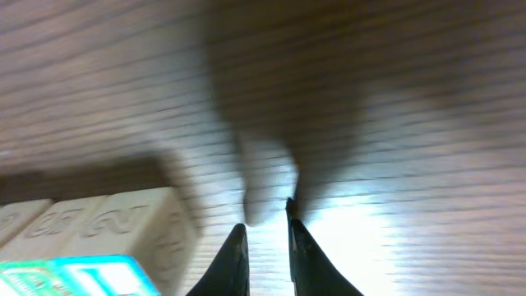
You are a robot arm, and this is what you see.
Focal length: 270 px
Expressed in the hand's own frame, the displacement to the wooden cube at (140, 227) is 37 millimeters left, 15 millimeters up and 8 millimeters back.
